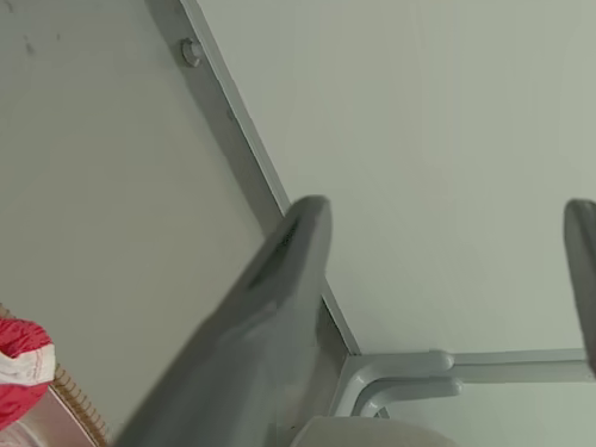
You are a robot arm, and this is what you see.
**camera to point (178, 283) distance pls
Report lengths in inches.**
30.3in from the camera.

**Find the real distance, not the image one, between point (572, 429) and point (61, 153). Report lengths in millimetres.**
Estimated: 915mm.

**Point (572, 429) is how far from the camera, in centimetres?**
It's roughly 98.3cm from the lens.

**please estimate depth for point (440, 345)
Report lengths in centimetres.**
It's roughly 95.1cm from the lens.

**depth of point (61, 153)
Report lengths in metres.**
Maybe 0.641m.

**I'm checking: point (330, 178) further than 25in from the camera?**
Yes.

